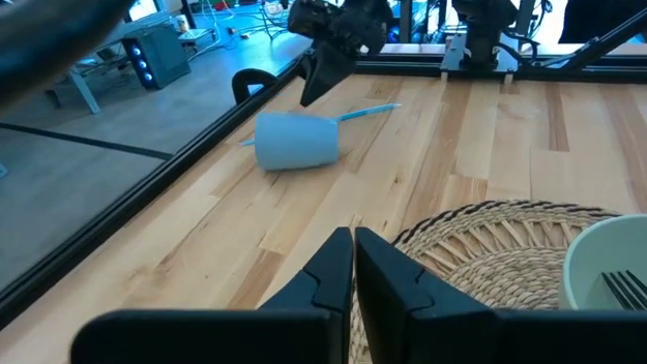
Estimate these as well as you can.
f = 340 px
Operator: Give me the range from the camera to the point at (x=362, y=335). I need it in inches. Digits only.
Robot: 10.8
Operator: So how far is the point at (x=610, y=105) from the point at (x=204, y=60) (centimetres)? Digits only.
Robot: 414.3
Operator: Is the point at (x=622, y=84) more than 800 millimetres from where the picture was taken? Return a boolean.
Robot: False
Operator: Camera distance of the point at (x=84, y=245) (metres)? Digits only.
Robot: 0.393
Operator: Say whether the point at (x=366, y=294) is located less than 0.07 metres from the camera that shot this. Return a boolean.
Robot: False
